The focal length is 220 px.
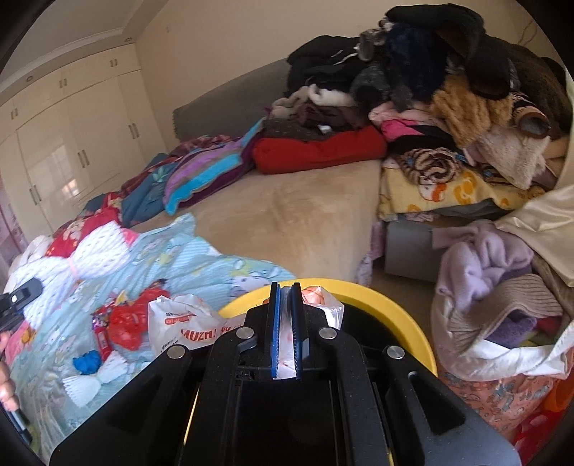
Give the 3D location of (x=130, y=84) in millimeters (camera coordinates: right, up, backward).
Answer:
(-2116, 2057, -1882)

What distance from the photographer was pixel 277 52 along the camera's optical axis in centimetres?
125.2

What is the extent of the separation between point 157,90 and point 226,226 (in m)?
2.85

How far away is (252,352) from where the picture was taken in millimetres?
74

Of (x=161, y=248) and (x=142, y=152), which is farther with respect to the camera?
(x=142, y=152)

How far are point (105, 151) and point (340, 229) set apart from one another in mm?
2944

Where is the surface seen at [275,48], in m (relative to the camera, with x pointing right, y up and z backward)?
(-0.075, 1.435, -1.232)

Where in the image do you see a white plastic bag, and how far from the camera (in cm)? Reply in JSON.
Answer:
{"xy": [187, 322], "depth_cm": 14.8}

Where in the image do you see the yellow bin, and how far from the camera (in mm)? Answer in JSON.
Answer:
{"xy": [390, 305], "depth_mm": 218}

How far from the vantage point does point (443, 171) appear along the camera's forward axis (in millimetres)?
512

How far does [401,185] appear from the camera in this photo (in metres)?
0.63

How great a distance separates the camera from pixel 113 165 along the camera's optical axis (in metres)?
2.05

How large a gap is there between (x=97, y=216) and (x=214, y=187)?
24.95 inches

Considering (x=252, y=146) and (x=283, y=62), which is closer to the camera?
(x=252, y=146)

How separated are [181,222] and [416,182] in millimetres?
767

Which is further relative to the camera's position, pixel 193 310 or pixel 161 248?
pixel 161 248

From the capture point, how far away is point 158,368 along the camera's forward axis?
0.06 m

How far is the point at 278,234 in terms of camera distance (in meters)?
0.46

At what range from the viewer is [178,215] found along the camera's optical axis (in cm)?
76.0
